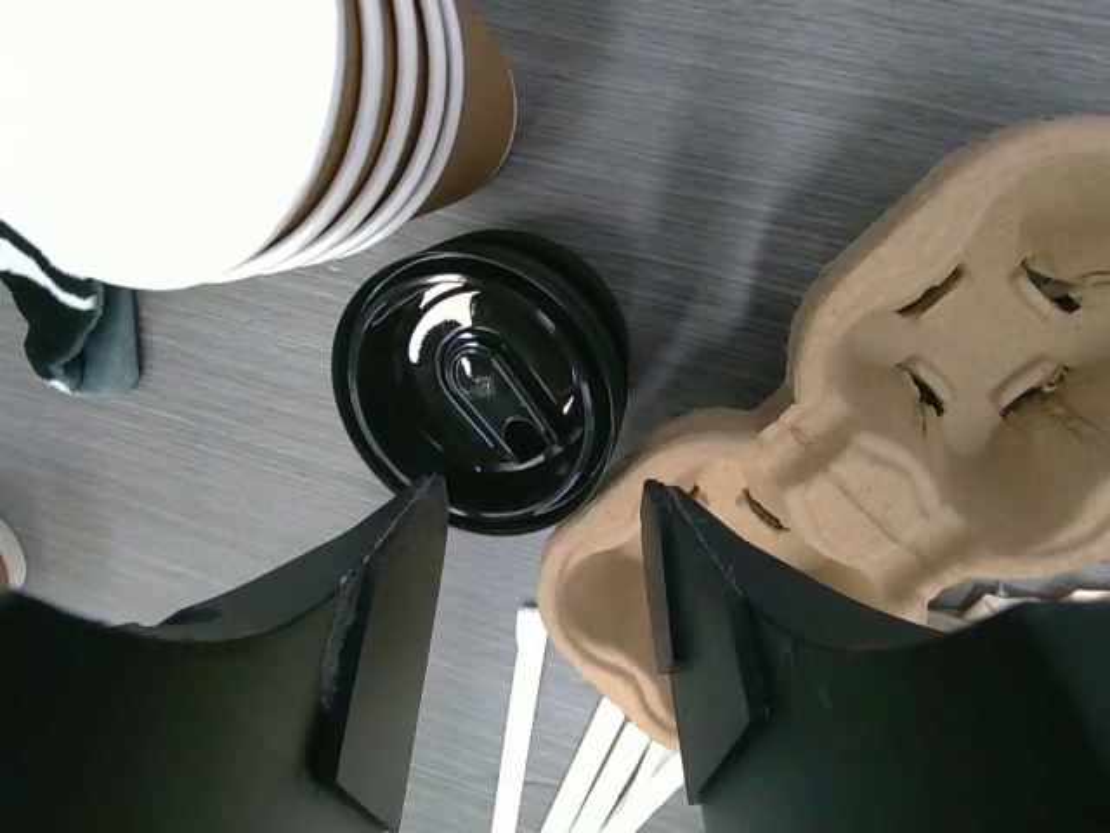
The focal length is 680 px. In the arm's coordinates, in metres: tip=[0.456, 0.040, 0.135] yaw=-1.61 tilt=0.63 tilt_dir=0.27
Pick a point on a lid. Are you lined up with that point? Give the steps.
Lid: at (476, 391)
Spot straight below the gripper: (586, 431)
Gap right in the image ~ -0.038 m
Gap up in the image ~ 0.007 m
Image right, in the arm's axes = (cos(yaw), sin(yaw)) = (cos(-1.61), sin(-1.61)) = (-0.039, -0.999)
Image up, in the arm's axes = (-sin(yaw), cos(yaw)) = (0.999, -0.039)
Move = gap right * image right + gap up * image up = -0.038 * (-0.039, -0.999) + 0.007 * (0.999, -0.039) = (0.008, 0.038) m
New position = tip + move = (0.456, 0.040) + (0.008, 0.038) = (0.464, 0.078) m
Distance to move = sqrt(0.008**2 + 0.038**2) = 0.039 m
Lined up (within 0.02 m)? 0.039 >= 0.02, so no
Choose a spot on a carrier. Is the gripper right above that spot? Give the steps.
Carrier: at (920, 400)
Spot straight below the gripper: (586, 431)
Gap right in the image ~ 0.100 m
Gap up in the image ~ 0.006 m
Image right, in the arm's axes = (cos(yaw), sin(yaw)) = (cos(-1.61), sin(-1.61)) = (-0.039, -0.999)
Image up, in the arm's axes = (-sin(yaw), cos(yaw)) = (0.999, -0.039)
Move = gap right * image right + gap up * image up = 0.100 * (-0.039, -0.999) + 0.006 * (0.999, -0.039) = (0.002, -0.100) m
New position = tip + move = (0.456, 0.040) + (0.002, -0.100) = (0.458, -0.060) m
Distance to move = sqrt(0.002**2 + (-0.100)**2) = 0.100 m
Lined up (within 0.02 m)? 0.100 >= 0.02, so no
